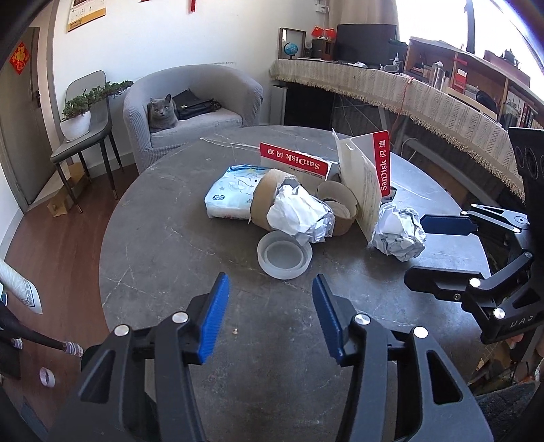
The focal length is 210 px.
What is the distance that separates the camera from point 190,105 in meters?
0.967

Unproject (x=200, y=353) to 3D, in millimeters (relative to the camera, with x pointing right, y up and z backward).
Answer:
(-25, -46, -62)

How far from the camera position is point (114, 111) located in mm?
988

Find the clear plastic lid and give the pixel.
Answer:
[285, 255]

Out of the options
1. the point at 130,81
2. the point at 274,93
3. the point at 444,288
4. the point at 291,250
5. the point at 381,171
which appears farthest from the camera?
the point at 274,93

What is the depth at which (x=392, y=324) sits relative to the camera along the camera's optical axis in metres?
0.118

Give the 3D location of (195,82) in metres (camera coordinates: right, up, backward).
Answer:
(-0.492, 0.940, -1.075)

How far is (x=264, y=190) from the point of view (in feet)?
0.492

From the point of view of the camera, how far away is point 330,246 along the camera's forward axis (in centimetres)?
17.0

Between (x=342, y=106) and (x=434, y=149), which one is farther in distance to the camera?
(x=342, y=106)

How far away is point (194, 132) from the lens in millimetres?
884

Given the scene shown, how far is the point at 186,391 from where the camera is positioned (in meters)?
0.042

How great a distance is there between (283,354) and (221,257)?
0.085 meters

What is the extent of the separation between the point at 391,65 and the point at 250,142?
0.886 m

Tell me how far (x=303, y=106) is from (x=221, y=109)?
0.665 meters

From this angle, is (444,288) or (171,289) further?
(171,289)

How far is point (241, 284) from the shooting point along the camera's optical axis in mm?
141

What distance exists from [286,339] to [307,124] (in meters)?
1.667
